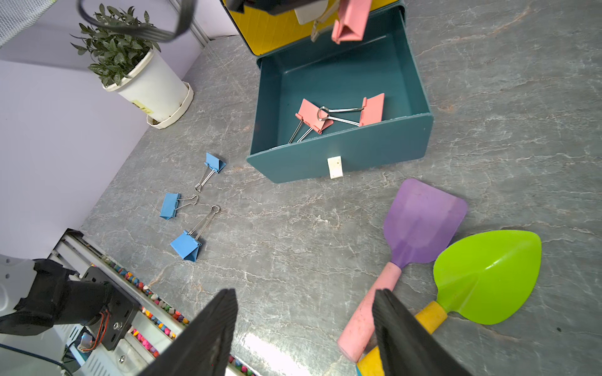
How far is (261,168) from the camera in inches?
9.81

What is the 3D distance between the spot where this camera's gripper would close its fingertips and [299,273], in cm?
20.8

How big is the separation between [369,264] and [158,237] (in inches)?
15.84

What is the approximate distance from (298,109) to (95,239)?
0.561m

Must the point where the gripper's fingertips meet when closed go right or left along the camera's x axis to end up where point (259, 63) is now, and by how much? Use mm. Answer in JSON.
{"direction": "left", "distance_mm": 60}

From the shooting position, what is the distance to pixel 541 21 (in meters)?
0.328

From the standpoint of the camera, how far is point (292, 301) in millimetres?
280

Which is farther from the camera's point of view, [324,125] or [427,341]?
[324,125]

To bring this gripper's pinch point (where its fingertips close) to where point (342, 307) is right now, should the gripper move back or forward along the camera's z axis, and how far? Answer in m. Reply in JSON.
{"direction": "forward", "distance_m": 0.161}

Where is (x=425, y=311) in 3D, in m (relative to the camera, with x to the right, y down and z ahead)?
(0.125, 0.122, 0.214)

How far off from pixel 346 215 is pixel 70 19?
2.464 feet

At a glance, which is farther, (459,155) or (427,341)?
(459,155)

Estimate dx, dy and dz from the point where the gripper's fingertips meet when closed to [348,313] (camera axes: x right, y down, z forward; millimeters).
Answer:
(54, 95, 156)

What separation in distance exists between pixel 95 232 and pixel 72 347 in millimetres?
223

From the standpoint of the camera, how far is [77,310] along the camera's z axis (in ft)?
1.117

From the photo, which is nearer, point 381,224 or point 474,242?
point 474,242

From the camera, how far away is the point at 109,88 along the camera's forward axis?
0.513m

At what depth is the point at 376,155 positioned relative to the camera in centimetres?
22.8

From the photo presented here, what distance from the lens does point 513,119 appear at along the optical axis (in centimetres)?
28.1

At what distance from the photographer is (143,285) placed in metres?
0.382

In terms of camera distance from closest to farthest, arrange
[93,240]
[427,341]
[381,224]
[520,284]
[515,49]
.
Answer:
1. [427,341]
2. [520,284]
3. [381,224]
4. [515,49]
5. [93,240]

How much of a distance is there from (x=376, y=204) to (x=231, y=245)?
239mm

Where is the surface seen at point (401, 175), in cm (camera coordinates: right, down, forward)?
(14.2, -0.9, 30.1)

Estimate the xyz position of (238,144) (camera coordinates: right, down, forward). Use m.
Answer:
(-0.138, -0.077, 0.456)

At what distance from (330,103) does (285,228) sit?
0.188m

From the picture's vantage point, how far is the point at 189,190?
1.468ft

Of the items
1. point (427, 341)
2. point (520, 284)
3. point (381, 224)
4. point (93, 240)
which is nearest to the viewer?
point (427, 341)
